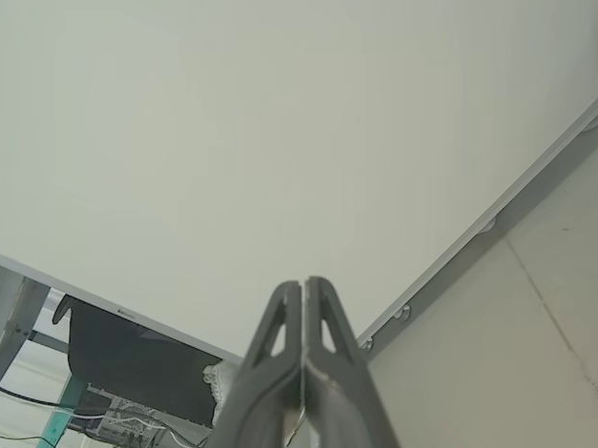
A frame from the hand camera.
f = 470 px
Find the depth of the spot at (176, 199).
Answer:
76.6 cm
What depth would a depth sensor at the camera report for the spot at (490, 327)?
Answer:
75.8 cm
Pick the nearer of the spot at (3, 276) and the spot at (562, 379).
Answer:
the spot at (562, 379)
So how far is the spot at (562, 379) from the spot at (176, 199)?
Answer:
62.4 cm
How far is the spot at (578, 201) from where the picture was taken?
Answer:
73.8 cm
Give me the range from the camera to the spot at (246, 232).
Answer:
80.3 cm
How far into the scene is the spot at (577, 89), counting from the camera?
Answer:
69.0 cm
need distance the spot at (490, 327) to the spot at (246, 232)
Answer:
43.7 cm
